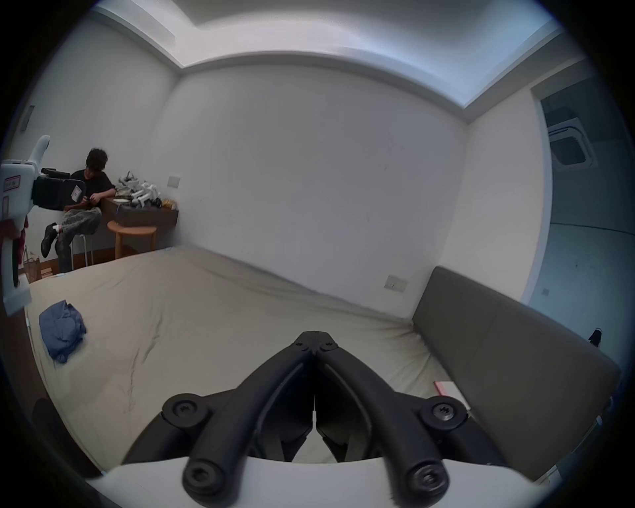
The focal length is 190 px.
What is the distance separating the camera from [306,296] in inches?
50.26

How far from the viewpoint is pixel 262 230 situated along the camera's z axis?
1.391 meters

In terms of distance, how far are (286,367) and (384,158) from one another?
1479 millimetres

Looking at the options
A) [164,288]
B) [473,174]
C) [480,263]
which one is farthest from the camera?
[473,174]

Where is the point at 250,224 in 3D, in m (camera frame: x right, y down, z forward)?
(-0.526, -0.230, 1.392)

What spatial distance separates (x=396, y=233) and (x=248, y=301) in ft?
3.607

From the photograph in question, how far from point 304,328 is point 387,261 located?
813 millimetres

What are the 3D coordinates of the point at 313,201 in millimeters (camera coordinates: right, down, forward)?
(-33, -385, 1326)

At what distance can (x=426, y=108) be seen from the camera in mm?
1106

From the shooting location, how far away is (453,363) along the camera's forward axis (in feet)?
2.325

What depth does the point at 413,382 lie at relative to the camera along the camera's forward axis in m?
0.650

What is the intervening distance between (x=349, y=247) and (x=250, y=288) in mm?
743

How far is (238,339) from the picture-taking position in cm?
65.0

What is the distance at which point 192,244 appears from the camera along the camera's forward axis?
56.74 inches

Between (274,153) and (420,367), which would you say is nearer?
(420,367)

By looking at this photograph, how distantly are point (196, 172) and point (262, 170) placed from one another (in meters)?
0.674

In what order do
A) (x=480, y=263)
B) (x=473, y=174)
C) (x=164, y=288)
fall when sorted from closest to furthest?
(x=164, y=288), (x=480, y=263), (x=473, y=174)

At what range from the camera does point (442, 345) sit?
2.864 ft

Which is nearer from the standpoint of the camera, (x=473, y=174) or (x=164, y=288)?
(x=164, y=288)

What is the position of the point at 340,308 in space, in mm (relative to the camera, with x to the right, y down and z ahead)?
(157, 374, 1245)

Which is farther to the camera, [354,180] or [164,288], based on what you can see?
[354,180]

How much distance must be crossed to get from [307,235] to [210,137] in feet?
4.188

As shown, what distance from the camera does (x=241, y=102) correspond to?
1226 mm
